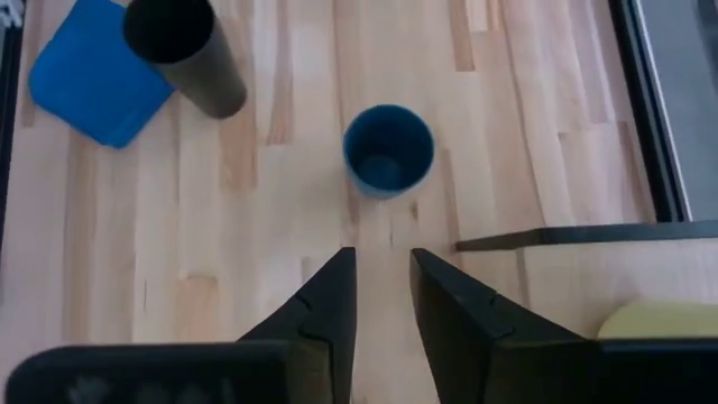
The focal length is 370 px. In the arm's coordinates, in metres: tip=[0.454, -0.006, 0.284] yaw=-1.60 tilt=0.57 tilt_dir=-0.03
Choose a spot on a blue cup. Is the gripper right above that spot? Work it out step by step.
Blue cup: at (387, 136)
Spot straight below the gripper: (366, 276)
Gap right in the picture ≈ 0.021 m
Gap up in the picture ≈ 0.141 m
Picture right, in the arm's axes = (cos(yaw), sin(yaw)) = (cos(-1.60), sin(-1.60)) = (-0.029, -1.000)
Picture up, in the arm's axes = (-sin(yaw), cos(yaw)) = (1.000, -0.029)
Move = gap right × picture right + gap up × picture up = 0.021 × (-0.029, -1.000) + 0.141 × (1.000, -0.029) = (0.140, -0.025) m
Target = tip + move = (0.454, -0.006) + (0.140, -0.025) = (0.594, -0.031) m
Length of the move = √(0.140² + (-0.025)²) = 0.142 m
Lined up (within 0.02 m)? 0.142 ≥ 0.02, so no
